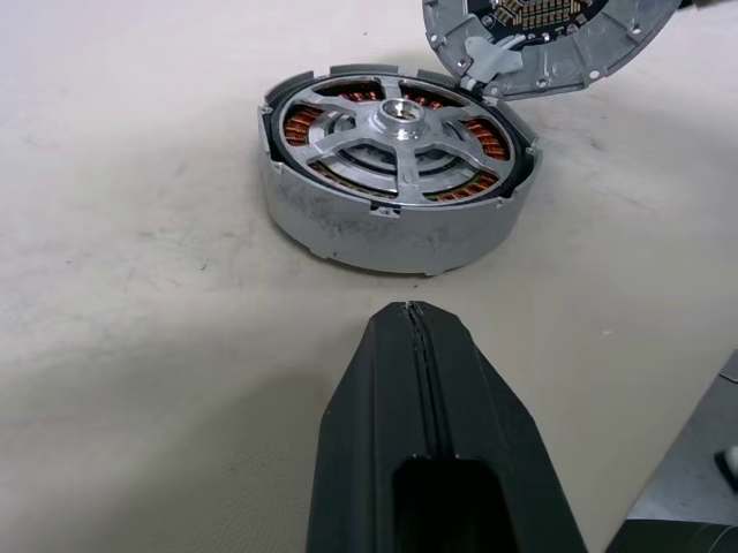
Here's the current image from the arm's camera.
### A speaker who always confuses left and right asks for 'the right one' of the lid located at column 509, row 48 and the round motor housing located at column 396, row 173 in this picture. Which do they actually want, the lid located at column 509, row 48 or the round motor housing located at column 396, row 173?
the round motor housing

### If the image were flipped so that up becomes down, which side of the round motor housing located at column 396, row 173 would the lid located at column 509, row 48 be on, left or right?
right

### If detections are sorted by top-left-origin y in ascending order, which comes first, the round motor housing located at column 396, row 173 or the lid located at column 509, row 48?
the lid

